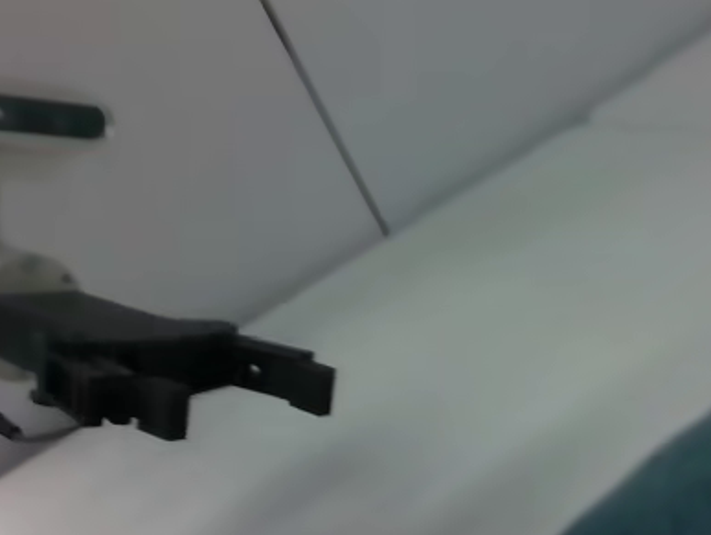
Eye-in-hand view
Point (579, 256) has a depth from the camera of 72 centimeters.
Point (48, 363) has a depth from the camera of 44 centimeters.
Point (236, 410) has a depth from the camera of 77 centimeters.
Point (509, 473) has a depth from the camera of 53 centimeters.
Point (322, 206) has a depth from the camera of 91 centimeters.
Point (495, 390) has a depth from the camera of 61 centimeters.
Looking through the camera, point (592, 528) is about 45 centimeters away.
